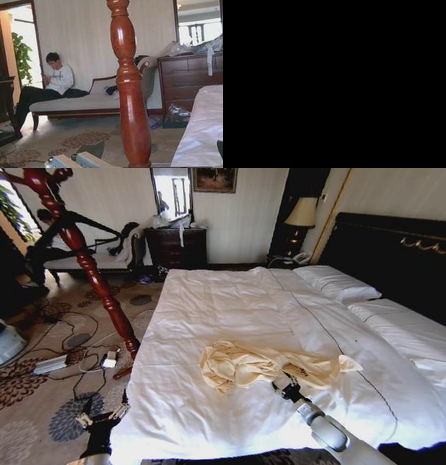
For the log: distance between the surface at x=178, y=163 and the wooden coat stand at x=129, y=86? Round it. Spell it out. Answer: Twenty-eight centimetres.
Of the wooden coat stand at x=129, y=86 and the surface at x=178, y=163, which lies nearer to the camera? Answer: The surface at x=178, y=163.
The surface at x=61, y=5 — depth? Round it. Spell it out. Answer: Four hundred thirty-three centimetres.
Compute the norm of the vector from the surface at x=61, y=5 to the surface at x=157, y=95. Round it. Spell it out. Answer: Two hundred twenty-one centimetres.
